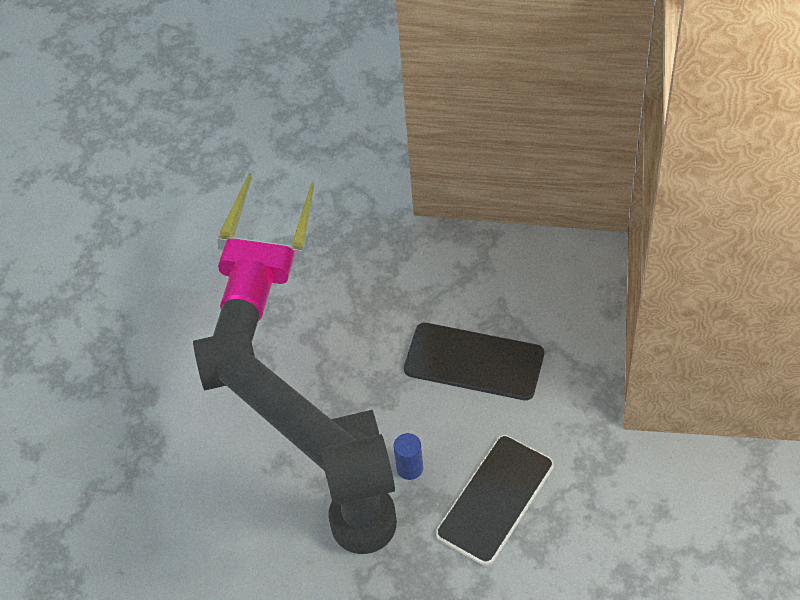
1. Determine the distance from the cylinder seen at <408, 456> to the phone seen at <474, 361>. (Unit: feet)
0.6 feet
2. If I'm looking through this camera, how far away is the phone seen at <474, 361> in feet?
5.6 feet
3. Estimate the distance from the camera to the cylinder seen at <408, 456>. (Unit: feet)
5.2 feet
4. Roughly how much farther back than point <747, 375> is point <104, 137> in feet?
1.4 feet
